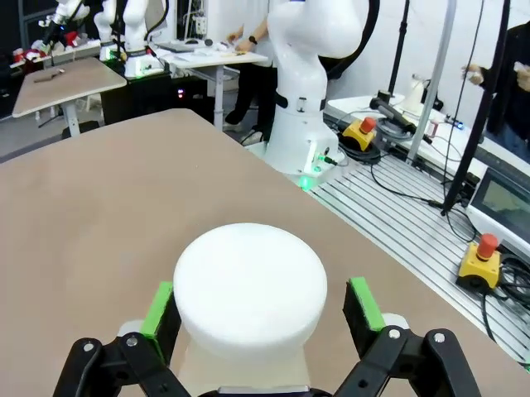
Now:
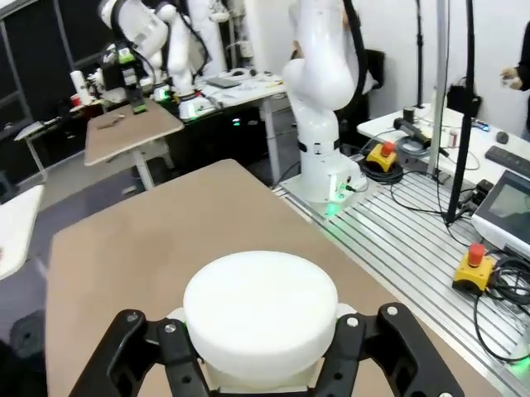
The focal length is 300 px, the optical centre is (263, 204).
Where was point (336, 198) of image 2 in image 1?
[312, 170]
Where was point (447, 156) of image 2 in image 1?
[430, 144]
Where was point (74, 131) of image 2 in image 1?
[10, 90]
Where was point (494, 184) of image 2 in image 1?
[481, 178]
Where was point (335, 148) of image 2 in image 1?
[321, 109]
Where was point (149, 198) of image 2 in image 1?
[75, 144]
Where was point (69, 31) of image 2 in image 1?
out of view
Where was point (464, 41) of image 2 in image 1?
[436, 44]
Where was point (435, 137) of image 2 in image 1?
[423, 119]
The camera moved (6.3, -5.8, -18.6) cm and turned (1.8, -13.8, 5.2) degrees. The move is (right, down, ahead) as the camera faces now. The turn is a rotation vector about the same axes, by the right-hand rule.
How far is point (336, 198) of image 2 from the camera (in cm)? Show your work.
Match in image 1: (312, 170)
Lens distortion: small
With the camera's turn undone = (312, 170) rotated by (-1.8, 13.8, -5.2) degrees = (387, 169)
Shift in x = 387 - 336 = 51 px
Pixels from centre = 387 - 263 = 124 px
Depth = (focal length × move right - pixels from centre × move ahead) / shift = (300 × 6.3 - 124 × (-18.6)) / 51 = (1890 - (-2306.4)) / 51 = 4196.4 / 51 = 82.3 cm
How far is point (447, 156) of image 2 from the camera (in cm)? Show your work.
Match in image 1: (430, 144)
Lens distortion: too large to triangulate
Estimated depth ≈ 85.9 cm
